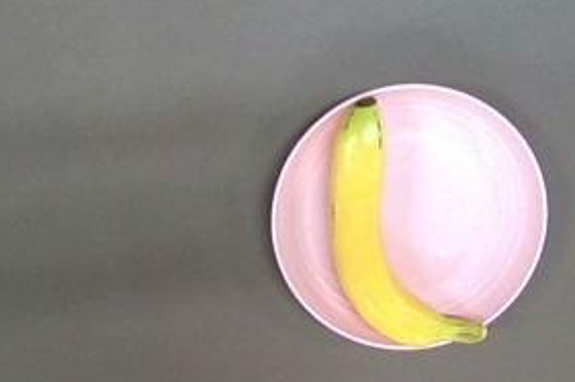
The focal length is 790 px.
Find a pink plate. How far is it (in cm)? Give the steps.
Pixel: (465, 213)
Opposite edges: (276, 256), (538, 169)
Size in pixels = √((538 − 276)² + (256 − 169)²) = 276 px
Physical size ≈ 19.9 cm
Distance from the camera = focal length × physical size ÷ size in pixels = 790 × 19.9 ÷ 276 = 57.0 cm
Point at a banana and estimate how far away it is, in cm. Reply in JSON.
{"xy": [383, 301], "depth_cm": 57.4}
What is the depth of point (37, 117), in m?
0.579
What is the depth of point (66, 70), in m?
0.570
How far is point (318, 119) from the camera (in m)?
0.576
